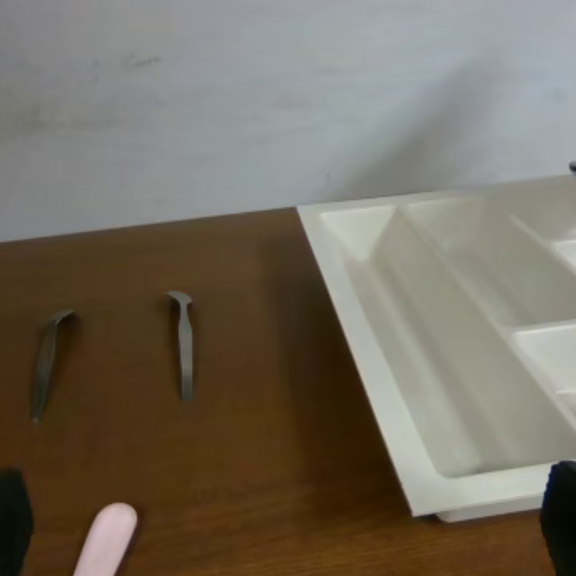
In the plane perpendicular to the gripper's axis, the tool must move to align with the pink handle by 9 centimetres to the left and 15 centimetres down.
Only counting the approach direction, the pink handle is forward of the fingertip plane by 13 centimetres.
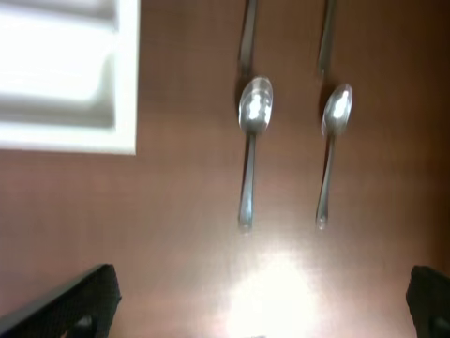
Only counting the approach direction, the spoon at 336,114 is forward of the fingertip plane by 35 centimetres.
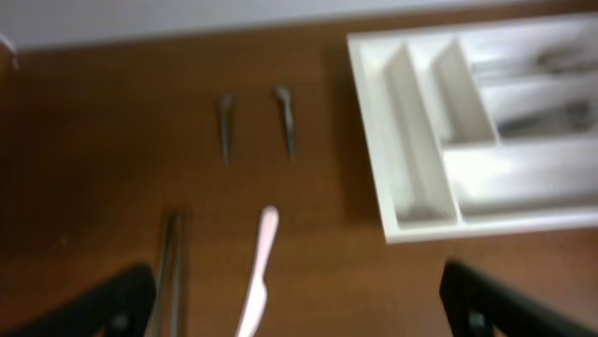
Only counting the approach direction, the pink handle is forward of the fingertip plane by 27 centimetres.
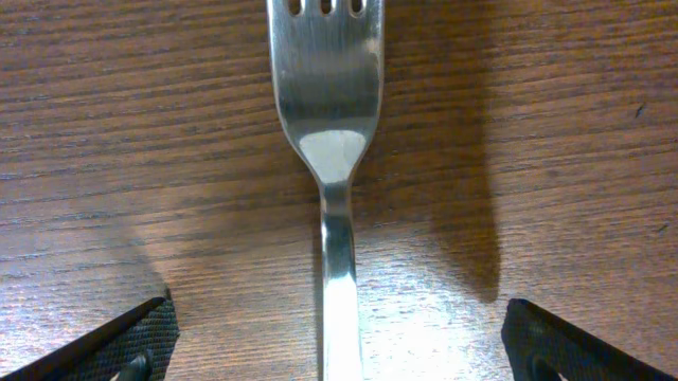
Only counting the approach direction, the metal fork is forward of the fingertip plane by 1 centimetre.
